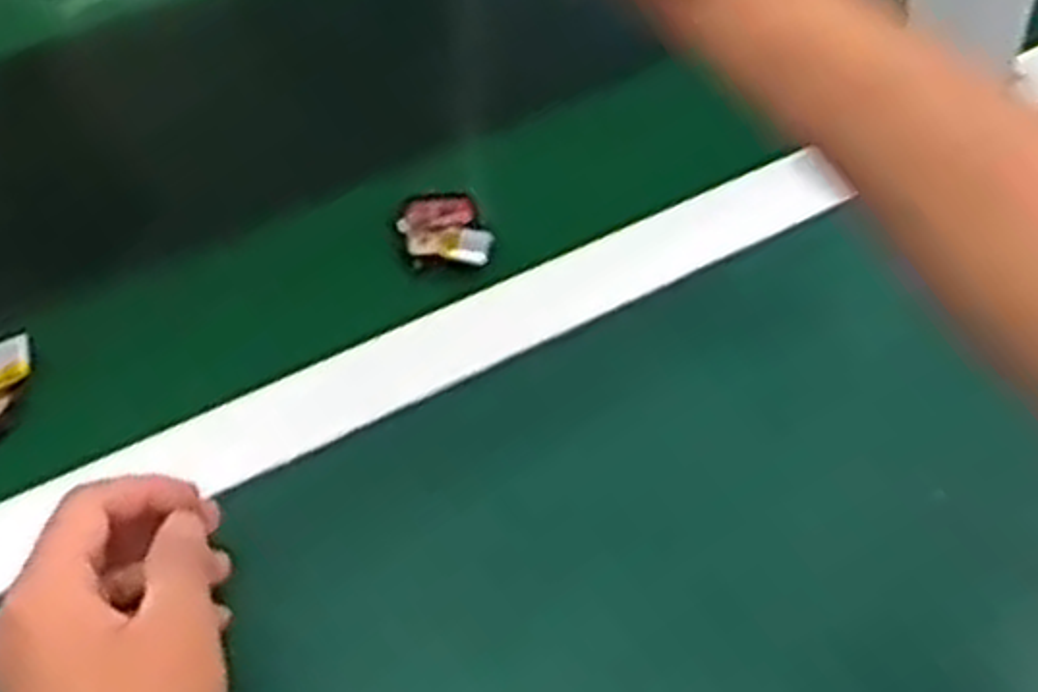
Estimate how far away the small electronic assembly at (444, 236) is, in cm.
67.5
